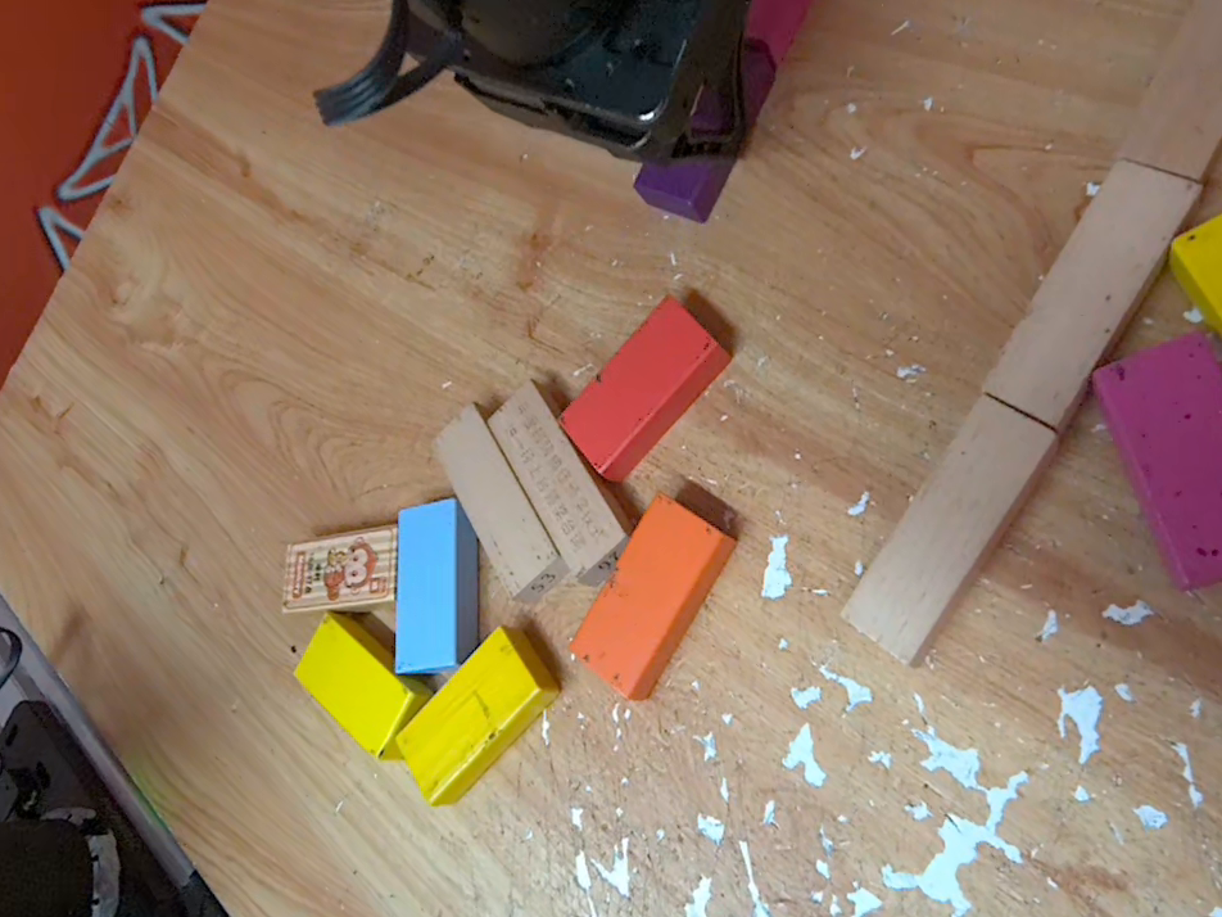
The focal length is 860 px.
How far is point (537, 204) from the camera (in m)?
0.366
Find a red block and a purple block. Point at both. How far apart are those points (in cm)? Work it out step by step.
Red block: at (668, 361), depth ≈ 30.4 cm
Purple block: at (1216, 505), depth ≈ 22.4 cm
Offset in the image plane ≈ 14.8 cm
Depth offset = 30.4 - 22.4 = 8.0 cm
Straight-line distance = √(offset in the image plane² + depth offset²) = √(14.8² + 8.0²) = 16.8 cm
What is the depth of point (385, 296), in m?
0.394
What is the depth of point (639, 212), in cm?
34.1
